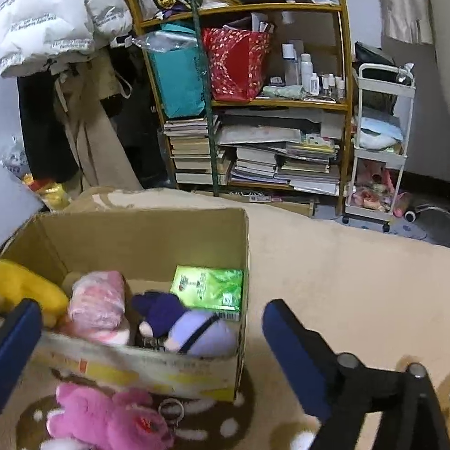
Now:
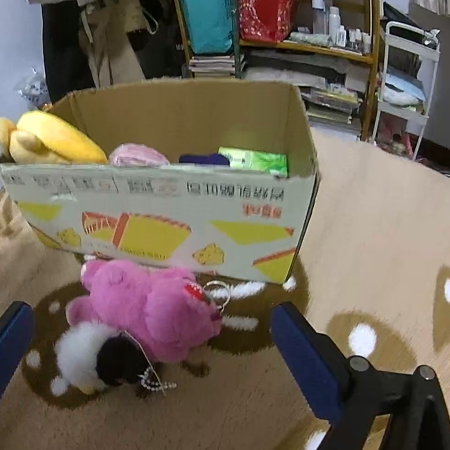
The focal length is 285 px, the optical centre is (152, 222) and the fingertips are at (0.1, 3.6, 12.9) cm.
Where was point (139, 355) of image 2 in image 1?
out of view
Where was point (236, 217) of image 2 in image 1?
[175, 373]
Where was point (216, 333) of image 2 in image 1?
[169, 446]
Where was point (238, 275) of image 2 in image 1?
[189, 396]
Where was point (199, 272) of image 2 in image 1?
[155, 394]
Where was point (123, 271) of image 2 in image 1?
[87, 402]
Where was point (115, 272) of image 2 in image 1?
[81, 401]
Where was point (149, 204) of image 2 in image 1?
[101, 360]
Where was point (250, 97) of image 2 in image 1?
[203, 222]
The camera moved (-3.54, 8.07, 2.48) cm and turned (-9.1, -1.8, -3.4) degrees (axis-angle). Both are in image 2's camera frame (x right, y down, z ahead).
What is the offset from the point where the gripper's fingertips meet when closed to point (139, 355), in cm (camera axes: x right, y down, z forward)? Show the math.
Match in image 1: out of view, so can't triangulate
Depth by eye ≈ 16.9 cm
Right of the camera ≈ -0.9 cm
Down from the camera ≈ 8.5 cm
From the fingertips = (right, down, depth) − fingertips = (-0.9, 8.5, 16.9) − (0.1, 3.6, 12.9) = (-1.0, 4.9, 4.0) cm
Between the fingers? no
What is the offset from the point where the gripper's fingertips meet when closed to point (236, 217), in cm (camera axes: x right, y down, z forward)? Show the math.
Match in image 1: (175, 373)
Lens distortion: too large to triangulate
Depth by eye ≈ 17.0 cm
Right of the camera ≈ 5.2 cm
Down from the camera ≈ -0.3 cm
From the fingertips = (right, down, depth) − fingertips = (5.2, -0.3, 17.0) − (0.1, 3.6, 12.9) = (5.1, -3.9, 4.1) cm
Between the fingers? no
